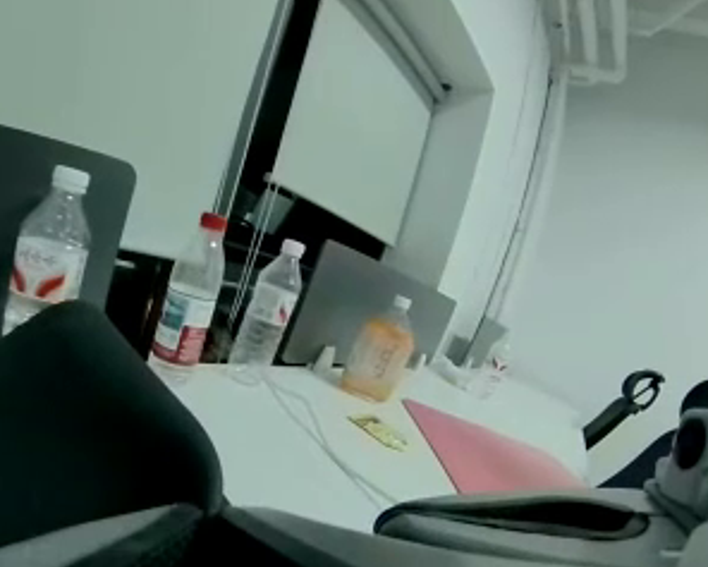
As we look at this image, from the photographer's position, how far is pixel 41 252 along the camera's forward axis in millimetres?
229

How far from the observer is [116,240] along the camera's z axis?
13.46 inches

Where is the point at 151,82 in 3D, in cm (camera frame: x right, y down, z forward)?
(-29.9, -34.7, 50.1)

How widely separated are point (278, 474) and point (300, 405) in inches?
7.89

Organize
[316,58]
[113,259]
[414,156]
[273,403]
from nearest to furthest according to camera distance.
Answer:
[113,259], [273,403], [316,58], [414,156]

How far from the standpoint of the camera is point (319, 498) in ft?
1.081

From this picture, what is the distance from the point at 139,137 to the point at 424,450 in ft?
2.267

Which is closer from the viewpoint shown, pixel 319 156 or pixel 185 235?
pixel 185 235

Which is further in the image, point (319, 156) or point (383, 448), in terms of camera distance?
point (319, 156)

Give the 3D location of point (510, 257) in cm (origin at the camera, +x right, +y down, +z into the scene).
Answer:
(97.0, -17.0, 237.1)

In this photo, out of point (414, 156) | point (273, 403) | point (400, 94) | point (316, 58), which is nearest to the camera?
point (273, 403)

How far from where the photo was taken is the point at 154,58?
0.493 m

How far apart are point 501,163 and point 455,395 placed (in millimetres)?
1048

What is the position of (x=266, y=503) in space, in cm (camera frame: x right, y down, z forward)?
(-6.5, 19.7, 28.4)

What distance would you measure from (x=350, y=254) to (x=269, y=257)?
0.957 feet

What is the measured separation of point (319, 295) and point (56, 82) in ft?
1.830

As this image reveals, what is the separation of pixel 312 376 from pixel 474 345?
4.295 feet

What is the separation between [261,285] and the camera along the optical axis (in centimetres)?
51.5

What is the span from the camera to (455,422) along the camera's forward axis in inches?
31.71

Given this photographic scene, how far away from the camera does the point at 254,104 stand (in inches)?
27.31

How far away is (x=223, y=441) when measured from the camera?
1.137ft

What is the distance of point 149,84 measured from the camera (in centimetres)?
49.9

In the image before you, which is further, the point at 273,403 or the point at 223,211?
the point at 223,211
